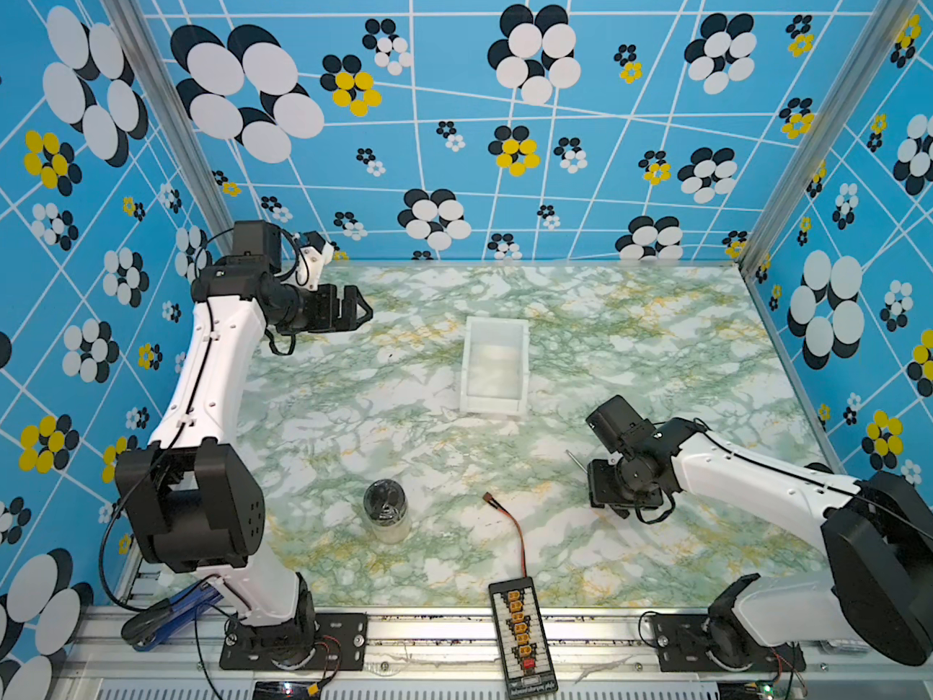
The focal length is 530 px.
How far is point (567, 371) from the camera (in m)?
1.043
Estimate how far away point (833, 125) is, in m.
0.957
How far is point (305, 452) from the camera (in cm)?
94.0
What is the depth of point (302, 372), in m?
1.048
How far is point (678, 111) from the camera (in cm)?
98.4
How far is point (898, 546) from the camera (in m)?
0.474
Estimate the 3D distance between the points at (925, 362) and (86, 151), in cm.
127.3
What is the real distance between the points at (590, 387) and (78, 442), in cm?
84.2
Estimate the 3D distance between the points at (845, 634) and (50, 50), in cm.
114.4
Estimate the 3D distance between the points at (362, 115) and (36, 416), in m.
0.692
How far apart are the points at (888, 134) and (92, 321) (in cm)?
128.2
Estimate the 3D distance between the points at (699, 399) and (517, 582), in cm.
48.4
